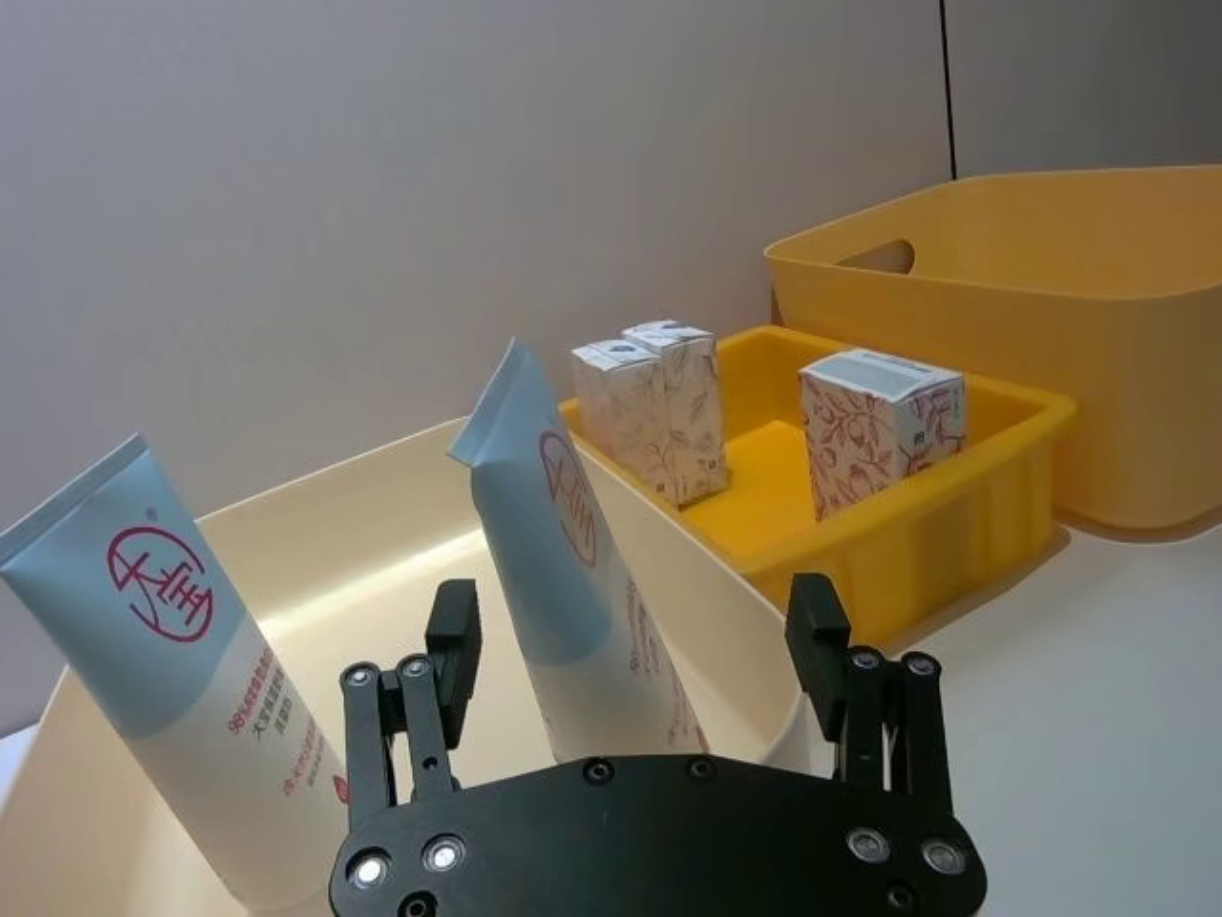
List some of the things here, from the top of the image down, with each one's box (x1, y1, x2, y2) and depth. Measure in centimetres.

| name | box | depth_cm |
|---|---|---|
| yellow plastic tray | [766, 166, 1222, 529] | 49.7 |
| small floral box | [622, 321, 727, 506] | 44.4 |
| yellow plastic tray | [655, 327, 1073, 642] | 30.8 |
| small floral box | [571, 340, 676, 504] | 41.0 |
| blue and white tube | [449, 342, 706, 760] | 18.9 |
| small floral box | [800, 350, 966, 520] | 30.1 |
| cream plastic bin | [0, 424, 827, 917] | 46.5 |
| blue and white tube | [0, 437, 346, 911] | 20.4 |

